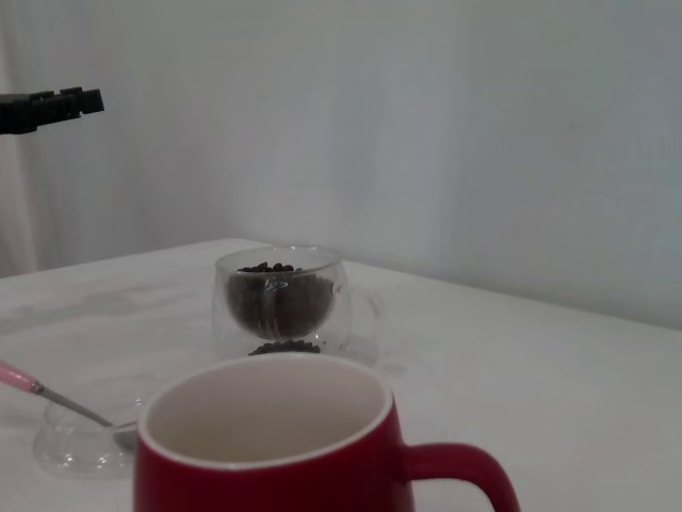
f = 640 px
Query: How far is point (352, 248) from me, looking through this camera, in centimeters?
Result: 73.1cm
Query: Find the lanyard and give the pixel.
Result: Not in this picture
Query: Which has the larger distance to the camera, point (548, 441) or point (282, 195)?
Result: Point (282, 195)
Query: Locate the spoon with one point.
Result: (43, 389)
